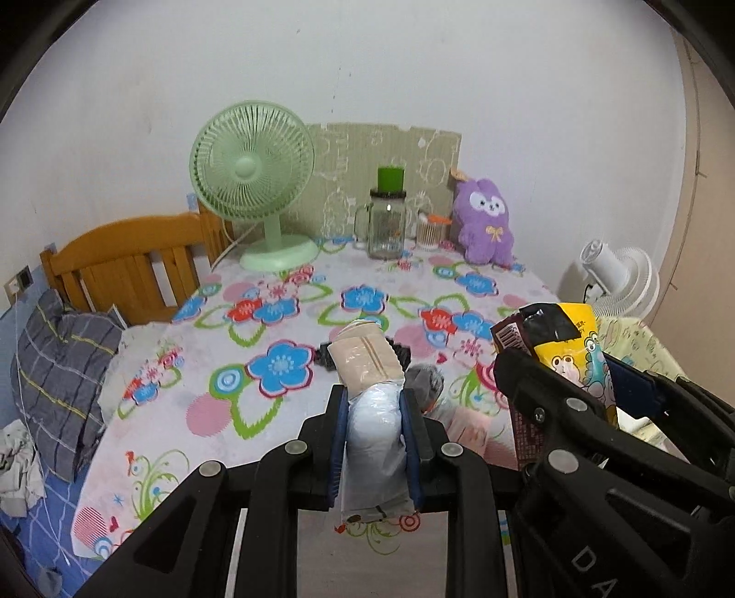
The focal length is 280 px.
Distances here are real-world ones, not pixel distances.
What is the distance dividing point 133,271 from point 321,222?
60.6 centimetres

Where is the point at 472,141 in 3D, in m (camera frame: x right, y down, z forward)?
(0.244, -0.432, 0.548)

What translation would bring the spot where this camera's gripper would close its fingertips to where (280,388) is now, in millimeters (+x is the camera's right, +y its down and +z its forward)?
(-98, 39, 164)

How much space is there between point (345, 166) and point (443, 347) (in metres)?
0.474

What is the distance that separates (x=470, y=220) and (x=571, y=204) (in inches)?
16.08

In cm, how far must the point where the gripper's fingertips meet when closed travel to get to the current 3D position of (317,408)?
16.4

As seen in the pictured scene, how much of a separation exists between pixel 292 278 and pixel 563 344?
1.552 ft

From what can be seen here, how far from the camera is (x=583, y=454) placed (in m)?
0.050

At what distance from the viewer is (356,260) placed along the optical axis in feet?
1.858

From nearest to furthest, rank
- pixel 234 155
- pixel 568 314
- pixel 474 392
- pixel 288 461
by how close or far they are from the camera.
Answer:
1. pixel 288 461
2. pixel 568 314
3. pixel 474 392
4. pixel 234 155

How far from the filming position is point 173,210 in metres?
0.574

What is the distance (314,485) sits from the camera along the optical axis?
67 millimetres

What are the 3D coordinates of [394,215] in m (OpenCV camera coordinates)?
(0.046, -0.203, 0.518)

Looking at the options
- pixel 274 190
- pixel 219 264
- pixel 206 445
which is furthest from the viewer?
pixel 219 264

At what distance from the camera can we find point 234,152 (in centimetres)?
34.2

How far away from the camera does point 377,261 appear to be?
564 mm

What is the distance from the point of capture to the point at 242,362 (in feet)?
1.061

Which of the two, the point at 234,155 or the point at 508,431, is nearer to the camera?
the point at 508,431

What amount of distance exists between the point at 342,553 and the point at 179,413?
22.3 centimetres

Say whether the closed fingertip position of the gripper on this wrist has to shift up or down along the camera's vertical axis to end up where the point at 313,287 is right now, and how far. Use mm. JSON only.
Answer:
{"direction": "up", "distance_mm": 93}

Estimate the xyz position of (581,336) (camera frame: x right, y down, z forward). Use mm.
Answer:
(86, 6, 92)

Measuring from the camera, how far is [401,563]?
0.154 meters

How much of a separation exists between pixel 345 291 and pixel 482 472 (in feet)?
1.357

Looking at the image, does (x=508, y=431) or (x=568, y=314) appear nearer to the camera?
(x=568, y=314)

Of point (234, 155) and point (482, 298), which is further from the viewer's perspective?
point (482, 298)

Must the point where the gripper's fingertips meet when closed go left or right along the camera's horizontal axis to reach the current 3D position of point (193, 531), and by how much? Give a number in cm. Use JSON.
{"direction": "left", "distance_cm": 4.0}

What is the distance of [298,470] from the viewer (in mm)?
71
